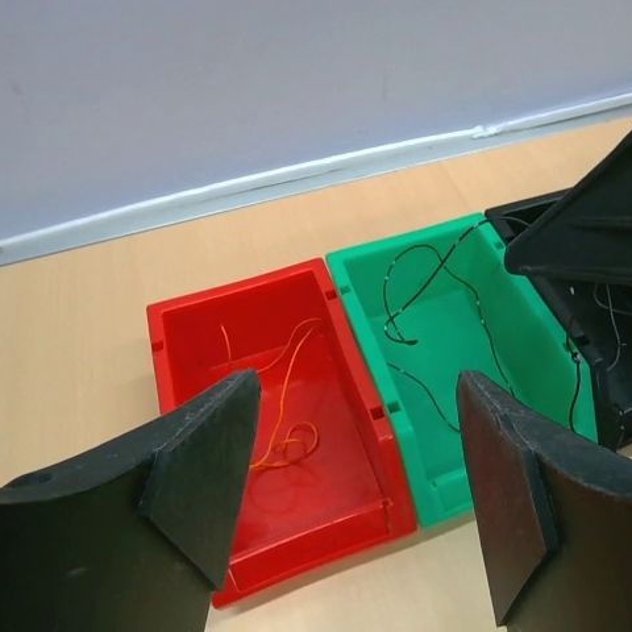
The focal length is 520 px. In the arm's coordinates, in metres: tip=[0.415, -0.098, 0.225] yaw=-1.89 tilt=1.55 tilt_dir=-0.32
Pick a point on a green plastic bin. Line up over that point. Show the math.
Green plastic bin: at (443, 319)
Where the gripper would land: (378, 546)
Error right in the image ≈ 0.052 m
Error up in the image ≈ 0.175 m
Image right, in the arm's axes = (cos(yaw), sin(yaw)) = (cos(-1.89), sin(-1.89)) = (-0.314, -0.949)
Image up, in the arm's axes = (-sin(yaw), cos(yaw)) = (0.949, -0.314)
Move = error right × image right + error up × image up = 0.052 × (-0.314, -0.949) + 0.175 × (0.949, -0.314) = (0.150, -0.104) m
New position = tip + move = (0.415, -0.098) + (0.150, -0.104) = (0.565, -0.202) m
Distance to move = √(0.150² + (-0.104)²) = 0.183 m
Lined up to begin with (within 0.02 m)? 0.183 ≥ 0.02, so no
